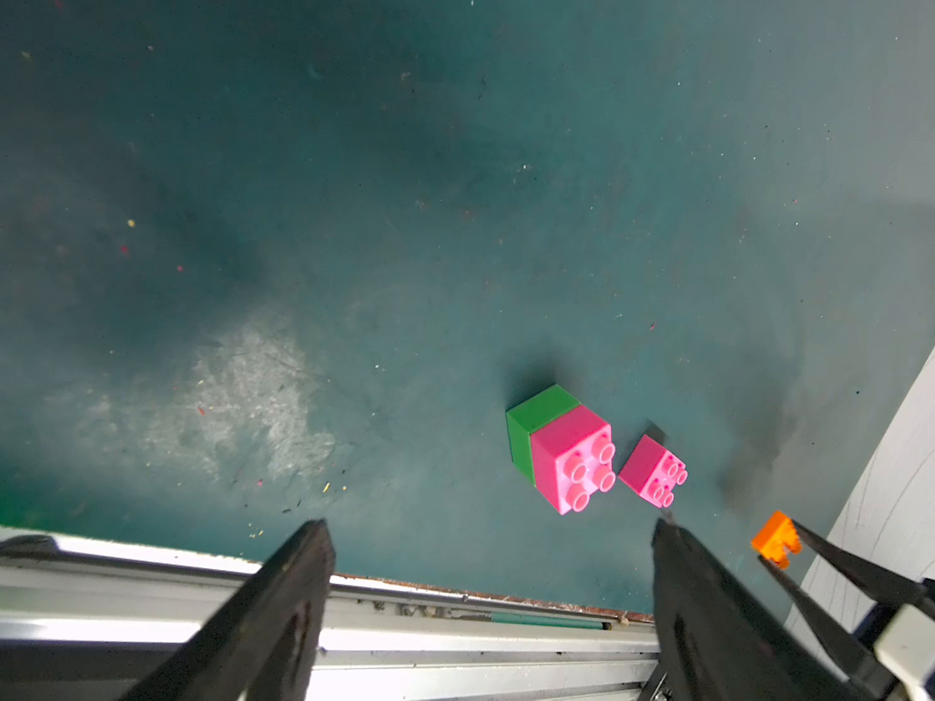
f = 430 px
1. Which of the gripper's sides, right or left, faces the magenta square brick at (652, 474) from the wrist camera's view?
right
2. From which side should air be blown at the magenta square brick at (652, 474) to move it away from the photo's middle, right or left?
left
